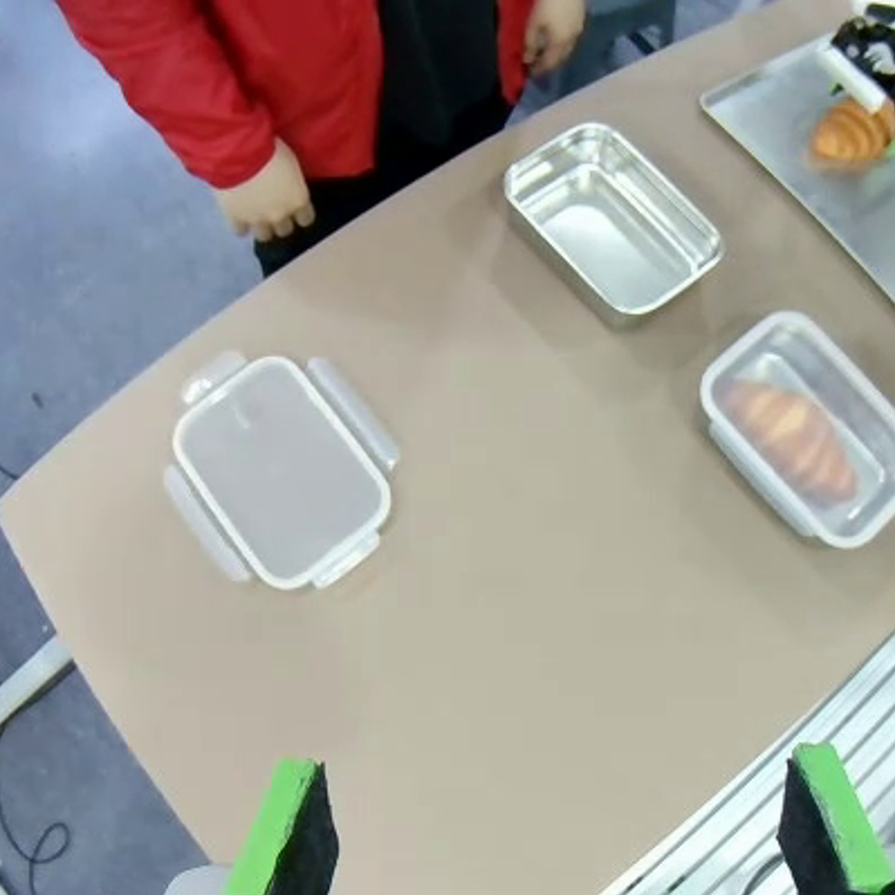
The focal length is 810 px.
A point further along the ray from the lid @ 268,451 past the bread @ 790,429 lies on which side of the bread @ 790,429, left or right?
[A] right
[B] left
[A] right
Relative to the lid @ 268,451, is the camera's pointing error a leftward one?
[A] yes
[B] no
[B] no
Which direction of camera yaw, right or left, would bring the container @ 591,200 closer to the middle of the image?
[A] left
[B] right
[B] right
